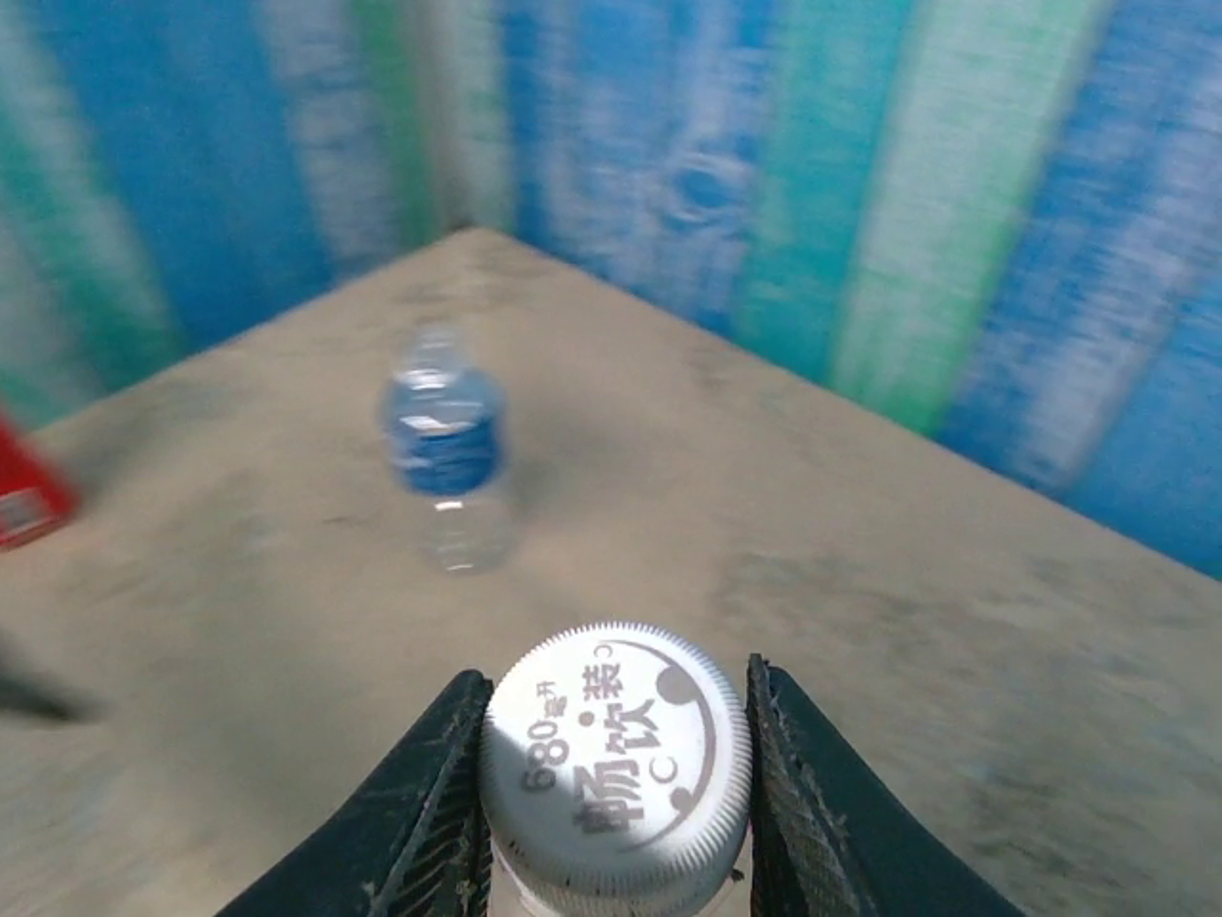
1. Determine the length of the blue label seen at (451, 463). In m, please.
0.056 m
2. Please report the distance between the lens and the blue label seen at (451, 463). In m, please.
0.400 m
